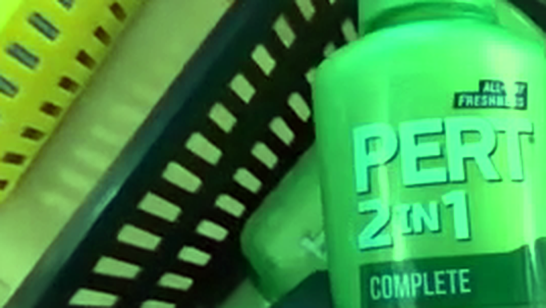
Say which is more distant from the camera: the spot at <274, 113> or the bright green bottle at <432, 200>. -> the spot at <274, 113>
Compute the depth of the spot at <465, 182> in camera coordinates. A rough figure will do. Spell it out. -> eight centimetres
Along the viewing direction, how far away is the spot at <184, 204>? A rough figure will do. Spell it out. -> thirteen centimetres
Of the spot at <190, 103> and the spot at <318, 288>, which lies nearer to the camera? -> the spot at <318, 288>
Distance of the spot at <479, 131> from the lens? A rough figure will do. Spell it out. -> nine centimetres
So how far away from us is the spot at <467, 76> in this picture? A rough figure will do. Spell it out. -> nine centimetres
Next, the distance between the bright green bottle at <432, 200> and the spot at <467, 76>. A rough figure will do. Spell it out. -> two centimetres
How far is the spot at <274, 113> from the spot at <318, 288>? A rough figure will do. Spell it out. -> six centimetres
